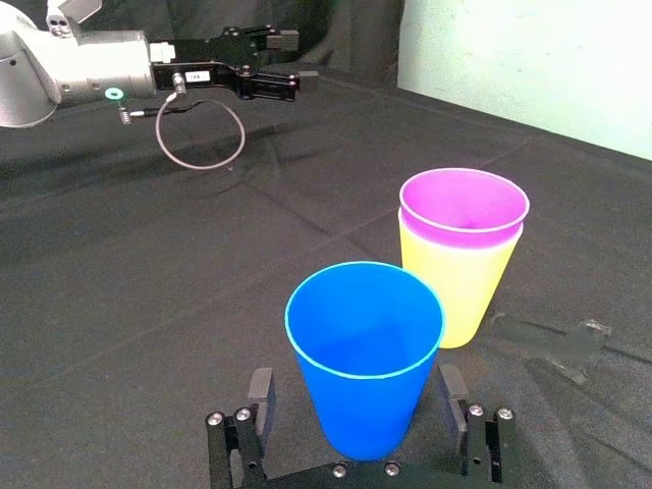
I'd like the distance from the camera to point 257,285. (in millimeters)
301
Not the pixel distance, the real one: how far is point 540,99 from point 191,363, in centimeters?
79.9
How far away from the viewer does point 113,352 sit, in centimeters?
25.6
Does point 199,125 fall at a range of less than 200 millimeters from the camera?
no
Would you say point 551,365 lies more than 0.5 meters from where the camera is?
no
